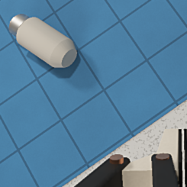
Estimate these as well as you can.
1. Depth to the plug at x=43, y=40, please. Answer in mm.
287 mm.
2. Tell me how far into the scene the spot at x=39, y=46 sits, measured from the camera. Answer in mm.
289 mm.
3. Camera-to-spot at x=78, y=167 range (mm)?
284 mm.
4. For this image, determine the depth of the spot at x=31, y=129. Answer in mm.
304 mm.
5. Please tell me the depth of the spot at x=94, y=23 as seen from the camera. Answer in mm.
304 mm.
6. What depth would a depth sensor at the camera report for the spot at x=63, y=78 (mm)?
303 mm.
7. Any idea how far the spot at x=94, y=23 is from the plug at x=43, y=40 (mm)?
43 mm.
